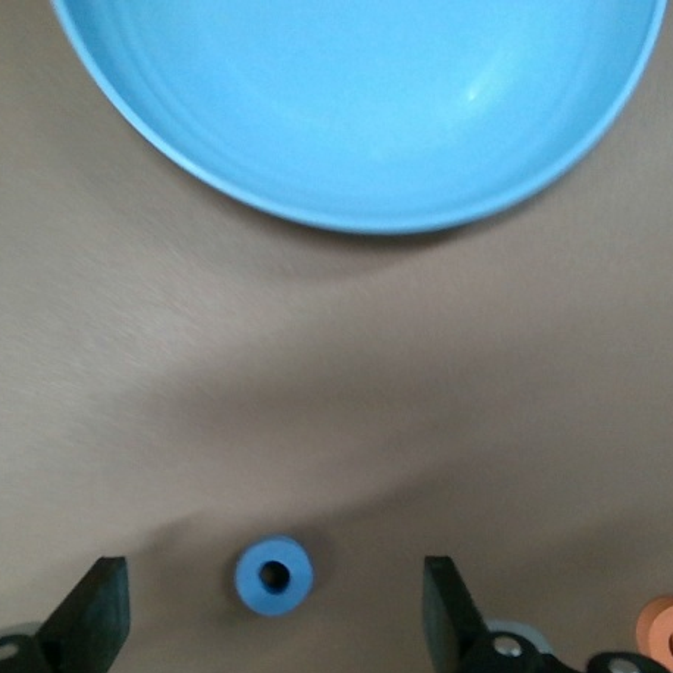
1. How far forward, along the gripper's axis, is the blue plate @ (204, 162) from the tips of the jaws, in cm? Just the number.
2.6
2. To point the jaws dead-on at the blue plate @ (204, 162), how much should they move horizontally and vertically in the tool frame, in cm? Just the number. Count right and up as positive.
[-2.3, 12.2]
